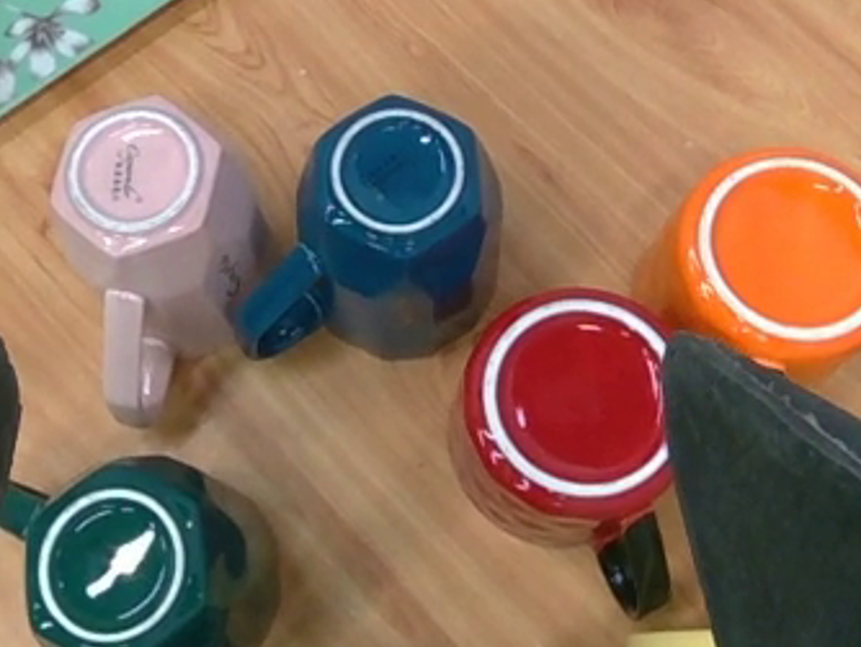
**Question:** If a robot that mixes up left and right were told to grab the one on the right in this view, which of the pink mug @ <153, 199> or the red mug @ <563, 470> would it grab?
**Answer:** the pink mug

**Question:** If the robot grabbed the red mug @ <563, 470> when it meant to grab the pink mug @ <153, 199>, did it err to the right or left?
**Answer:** right

